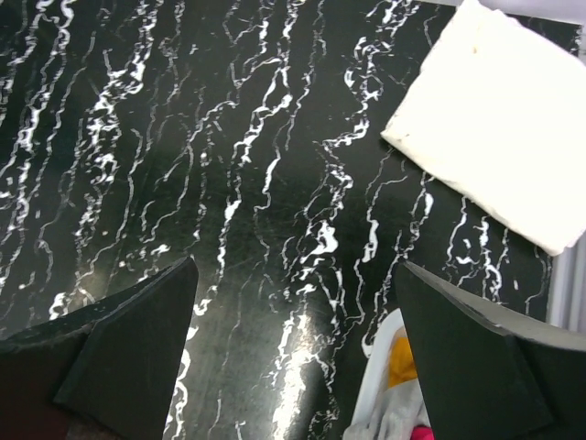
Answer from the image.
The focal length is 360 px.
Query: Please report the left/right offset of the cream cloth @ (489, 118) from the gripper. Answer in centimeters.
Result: right: 23.1 cm
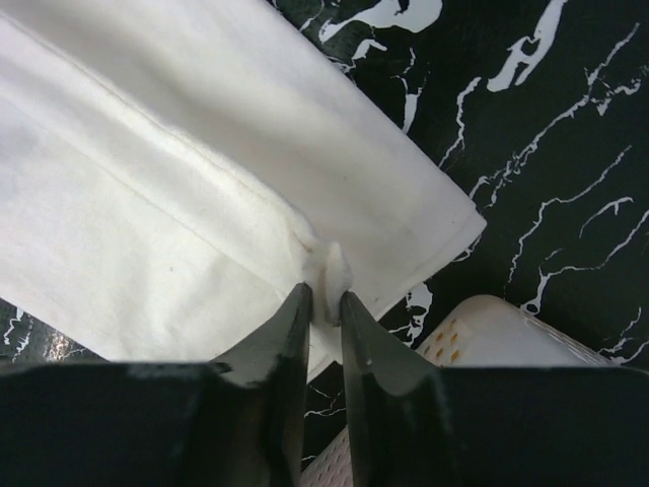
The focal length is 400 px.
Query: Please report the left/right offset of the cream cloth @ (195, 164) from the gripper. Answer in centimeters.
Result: left: 5.6 cm
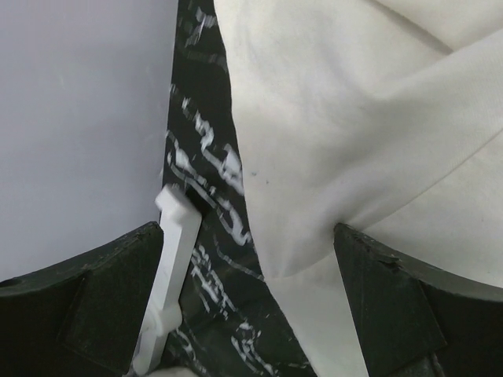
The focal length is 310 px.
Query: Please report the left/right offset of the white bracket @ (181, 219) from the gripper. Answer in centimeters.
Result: left: 5.2 cm
